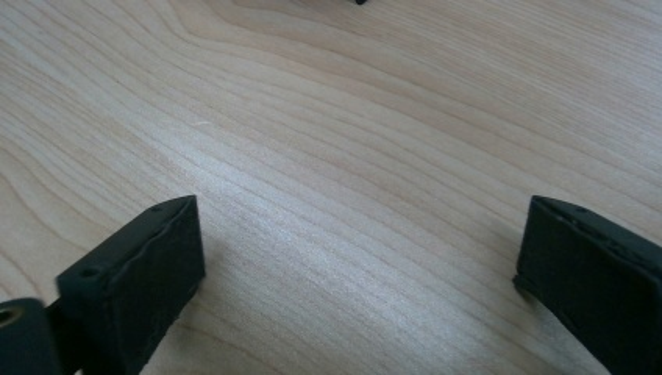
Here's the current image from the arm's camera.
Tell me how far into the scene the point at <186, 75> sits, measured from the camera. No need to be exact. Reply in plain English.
The point at <186, 75> sits about 130 millimeters away.
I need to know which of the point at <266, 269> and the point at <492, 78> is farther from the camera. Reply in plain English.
It would be the point at <492, 78>.
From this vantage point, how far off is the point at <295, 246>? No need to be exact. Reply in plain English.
Its depth is about 101 millimeters.
